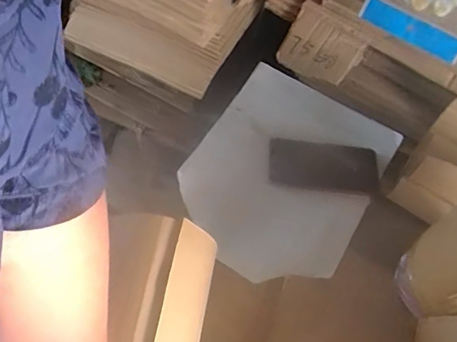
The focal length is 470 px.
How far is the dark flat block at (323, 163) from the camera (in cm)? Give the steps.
Edge pixels: (268, 161), (378, 173)
Actual size: about 16.8 cm
Size in the image = sqrt((378 - 268)^2 + (173 - 161)^2) = 111 px
Distance from the camera = focal length * actual size / size in the image = 470 * 16.8 / 111 = 71.1 cm
